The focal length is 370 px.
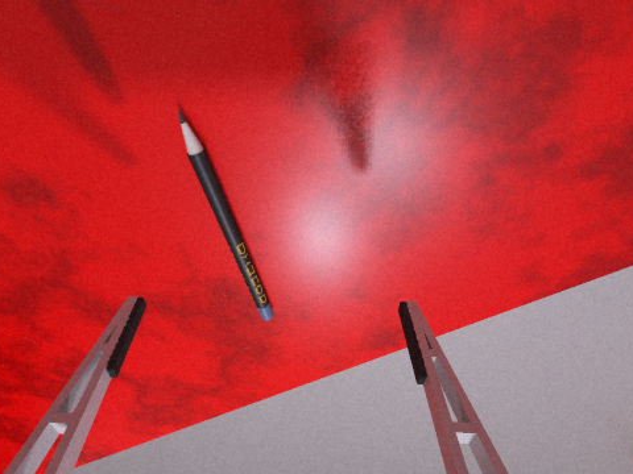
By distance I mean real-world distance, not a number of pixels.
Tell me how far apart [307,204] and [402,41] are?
0.274 feet

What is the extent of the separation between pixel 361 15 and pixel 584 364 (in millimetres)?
2086

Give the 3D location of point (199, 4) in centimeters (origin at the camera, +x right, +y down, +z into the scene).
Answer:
(-4.3, -8.6, 13.4)

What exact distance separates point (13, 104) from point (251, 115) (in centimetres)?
10.5

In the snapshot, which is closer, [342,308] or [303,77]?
[303,77]

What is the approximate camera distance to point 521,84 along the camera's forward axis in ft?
0.516

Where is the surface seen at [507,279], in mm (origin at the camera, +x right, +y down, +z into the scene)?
(111, 25, 230)

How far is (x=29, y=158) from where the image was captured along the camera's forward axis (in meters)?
0.171

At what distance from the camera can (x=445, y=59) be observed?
150mm

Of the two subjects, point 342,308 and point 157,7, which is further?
point 342,308

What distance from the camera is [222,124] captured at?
164 millimetres

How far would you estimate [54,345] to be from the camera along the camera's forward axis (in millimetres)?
270

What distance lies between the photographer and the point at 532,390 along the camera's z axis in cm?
189.4

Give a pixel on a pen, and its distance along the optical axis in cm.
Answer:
(224, 219), 18.7 cm

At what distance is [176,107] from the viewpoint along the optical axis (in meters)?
0.158

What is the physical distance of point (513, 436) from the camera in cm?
222.3

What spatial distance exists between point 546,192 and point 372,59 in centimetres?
11.0

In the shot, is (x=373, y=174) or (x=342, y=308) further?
(x=342, y=308)
